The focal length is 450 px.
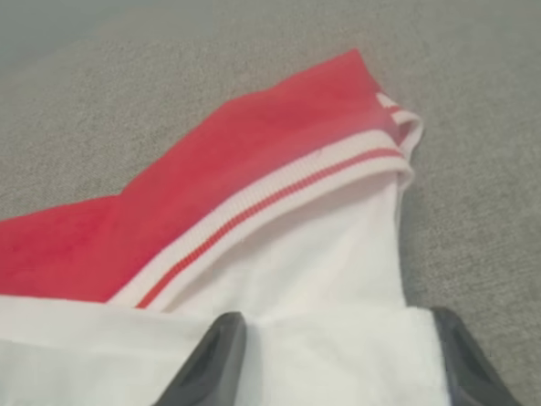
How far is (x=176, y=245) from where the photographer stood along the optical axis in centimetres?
11.7

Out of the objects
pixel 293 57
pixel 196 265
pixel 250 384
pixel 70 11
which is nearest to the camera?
pixel 250 384

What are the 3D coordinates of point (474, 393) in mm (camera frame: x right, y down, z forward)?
(35, 32, 69)

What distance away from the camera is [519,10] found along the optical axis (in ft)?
0.507

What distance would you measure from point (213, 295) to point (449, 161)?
0.236 feet

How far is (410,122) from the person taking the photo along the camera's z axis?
12.8 cm

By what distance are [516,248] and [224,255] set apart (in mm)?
68

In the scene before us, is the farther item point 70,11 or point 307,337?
point 70,11

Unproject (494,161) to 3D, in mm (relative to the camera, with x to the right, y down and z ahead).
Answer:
(58, -11, 115)

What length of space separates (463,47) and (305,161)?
0.079 m

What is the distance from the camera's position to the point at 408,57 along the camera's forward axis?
159 mm

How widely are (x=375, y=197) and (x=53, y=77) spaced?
26.1 centimetres

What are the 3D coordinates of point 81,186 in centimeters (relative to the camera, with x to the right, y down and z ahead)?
(-7.3, -0.5, 18.8)

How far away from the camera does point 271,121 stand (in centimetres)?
13.2

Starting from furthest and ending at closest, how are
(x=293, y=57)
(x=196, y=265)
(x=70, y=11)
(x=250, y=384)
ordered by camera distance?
(x=70, y=11) > (x=293, y=57) > (x=196, y=265) > (x=250, y=384)

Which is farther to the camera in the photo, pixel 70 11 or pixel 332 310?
pixel 70 11

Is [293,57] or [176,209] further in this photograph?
[293,57]

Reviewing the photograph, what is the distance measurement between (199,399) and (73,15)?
688 mm

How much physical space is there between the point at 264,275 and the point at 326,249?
0.053 feet

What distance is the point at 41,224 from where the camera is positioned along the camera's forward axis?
163mm

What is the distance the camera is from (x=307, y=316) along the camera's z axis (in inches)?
3.82

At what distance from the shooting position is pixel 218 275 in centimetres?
10.9

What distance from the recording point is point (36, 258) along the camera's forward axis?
0.150 m
